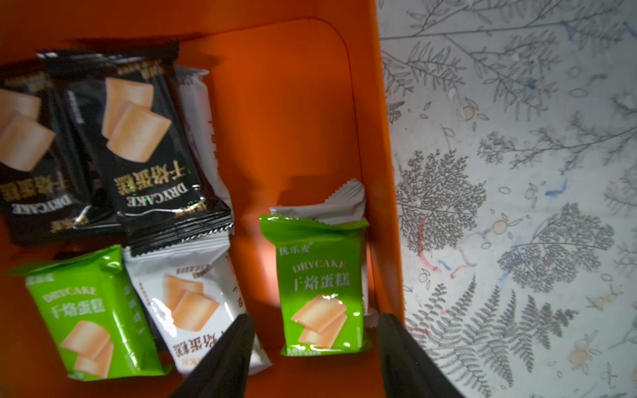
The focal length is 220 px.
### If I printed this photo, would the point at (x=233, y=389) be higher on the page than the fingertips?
No.

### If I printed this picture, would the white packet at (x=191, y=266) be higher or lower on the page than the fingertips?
The white packet at (x=191, y=266) is higher in the picture.

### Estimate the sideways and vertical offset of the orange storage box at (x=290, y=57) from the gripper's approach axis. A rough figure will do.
You'd move 15 mm left and 98 mm up.

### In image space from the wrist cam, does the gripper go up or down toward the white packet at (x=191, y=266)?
Move the hand up.

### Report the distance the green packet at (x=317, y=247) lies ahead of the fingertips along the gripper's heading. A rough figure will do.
Around 28 mm forward.

